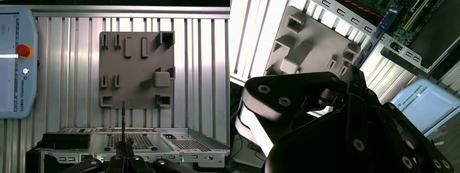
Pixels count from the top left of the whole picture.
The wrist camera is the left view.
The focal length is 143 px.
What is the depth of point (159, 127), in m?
0.398
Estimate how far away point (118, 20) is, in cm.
41.1
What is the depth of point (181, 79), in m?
0.401
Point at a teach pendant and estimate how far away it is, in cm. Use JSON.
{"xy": [16, 65], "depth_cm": 36.5}
